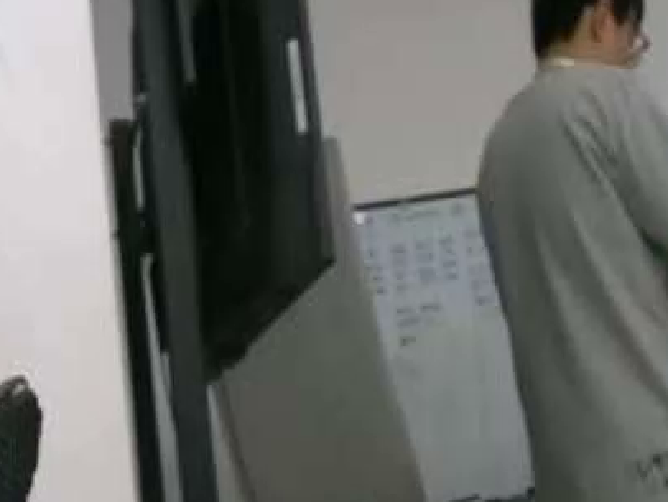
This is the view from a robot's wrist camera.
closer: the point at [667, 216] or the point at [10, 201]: point at [10, 201]
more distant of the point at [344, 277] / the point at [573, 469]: point at [344, 277]
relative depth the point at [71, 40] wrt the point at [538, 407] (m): -0.60
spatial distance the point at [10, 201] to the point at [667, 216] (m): 1.02
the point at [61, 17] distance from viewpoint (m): 0.86
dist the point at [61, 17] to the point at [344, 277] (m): 0.99
